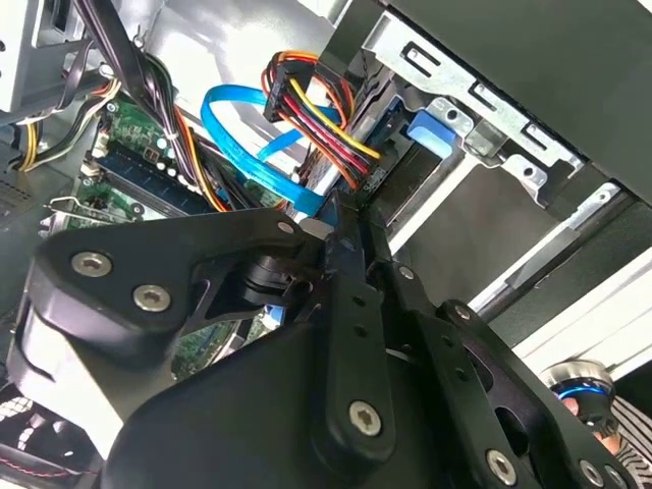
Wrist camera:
Operator: Compare the depth of the spot at (442, 372) and the spot at (53, 83). Which is farther?
Robot: spot at (53, 83)
Operator: Which has more distance from the camera: the spot at (593, 164) or the spot at (210, 437)?
Robot: spot at (593, 164)
Operator: Which one's further back, the spot at (137, 281) or the spot at (507, 209)?
Robot: spot at (507, 209)
Operator: How far are the spot at (442, 372) and the spot at (137, 281) from each other? (Unit: metres) Number only.
Robot: 0.064
Operator: Distance between the spot at (507, 209) and the spot at (210, 437) please
(Unit: metres) Number only.
Robot: 0.187
Operator: Does the spot at (615, 261) sit beyond the 0.1 metres mark from the camera?
Robot: yep
